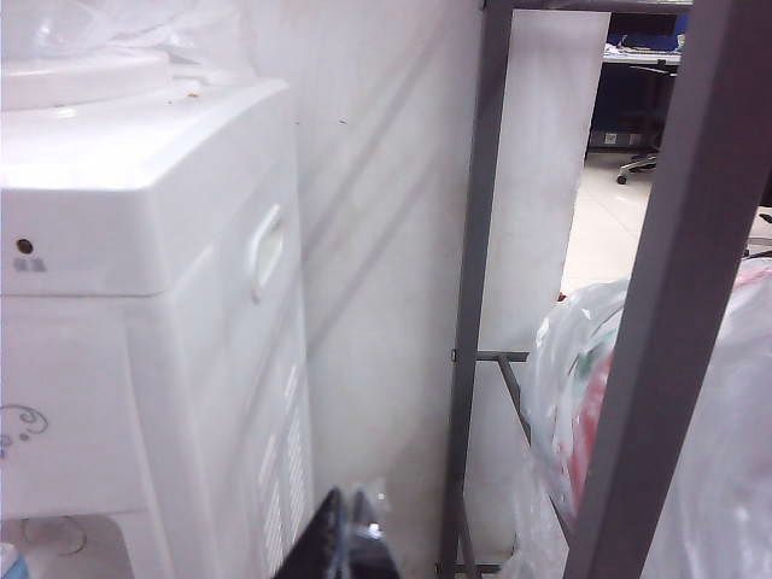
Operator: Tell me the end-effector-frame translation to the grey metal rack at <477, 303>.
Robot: Right 7.9 cm, down 19.3 cm, forward 36.1 cm.
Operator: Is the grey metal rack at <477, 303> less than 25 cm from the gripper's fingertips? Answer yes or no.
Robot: No.
